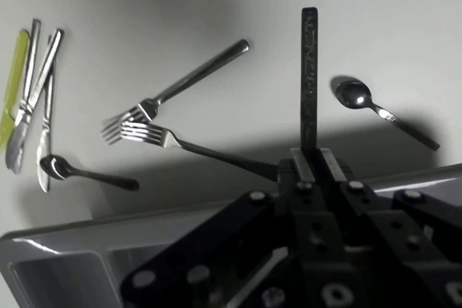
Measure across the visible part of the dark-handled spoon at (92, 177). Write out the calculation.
True span ≈ 12.8 cm
Edge pixels: (41, 162), (134, 191)
Apparent span = √((134 - 41)² + (191 - 162)²) = 97 px
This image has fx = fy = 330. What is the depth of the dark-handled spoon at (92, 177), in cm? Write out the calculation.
Distance from the camera = focal length × true span / apparent span = 330 × 12.8 / 97 = 43.5 cm
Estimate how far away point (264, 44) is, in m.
0.356
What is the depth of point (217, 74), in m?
0.373
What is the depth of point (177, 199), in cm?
42.9
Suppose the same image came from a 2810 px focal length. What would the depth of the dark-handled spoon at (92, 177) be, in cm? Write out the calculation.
Distance from the camera = focal length × true span / apparent span = 2810 × 12.8 / 97 = 370.8 cm
